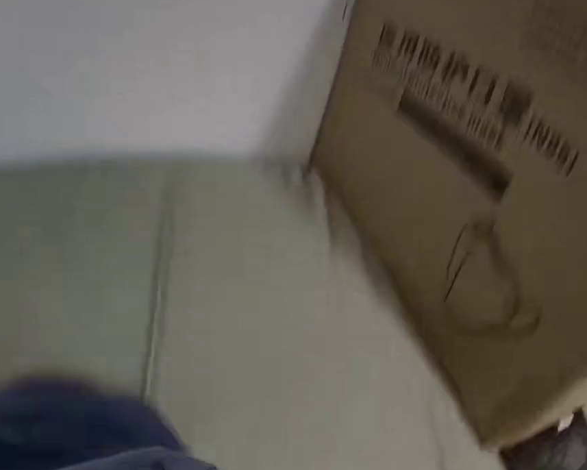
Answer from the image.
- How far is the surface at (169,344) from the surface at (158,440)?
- About 10.3 centimeters.
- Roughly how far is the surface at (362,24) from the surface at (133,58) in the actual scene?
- Around 38.1 centimeters.
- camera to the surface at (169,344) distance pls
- It's roughly 34.7 centimeters from the lens.
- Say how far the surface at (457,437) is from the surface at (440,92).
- Approximately 41.1 centimeters.
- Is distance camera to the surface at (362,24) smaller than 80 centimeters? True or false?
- true
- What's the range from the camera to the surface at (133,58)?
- Roughly 53.5 centimeters.
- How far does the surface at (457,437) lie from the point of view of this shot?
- Maybe 37.7 centimeters.
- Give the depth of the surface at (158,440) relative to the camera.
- It's roughly 26.3 centimeters from the lens.
